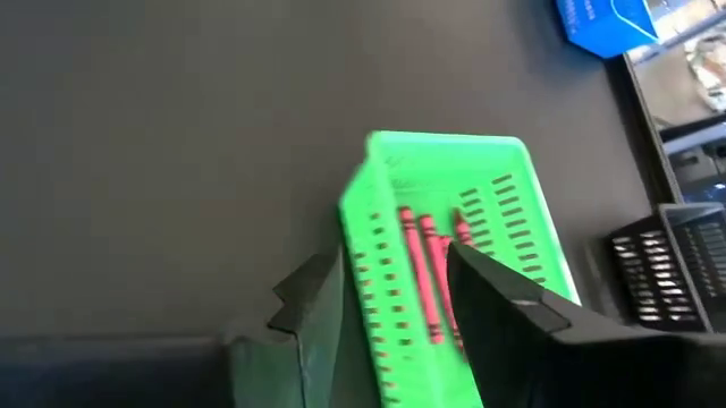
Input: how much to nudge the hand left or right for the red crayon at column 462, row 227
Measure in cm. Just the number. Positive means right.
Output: 5.4
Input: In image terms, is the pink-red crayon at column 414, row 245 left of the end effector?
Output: Nope
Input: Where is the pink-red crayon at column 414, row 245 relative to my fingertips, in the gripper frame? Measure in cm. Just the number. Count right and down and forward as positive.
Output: (1.9, 4.2, 9.7)
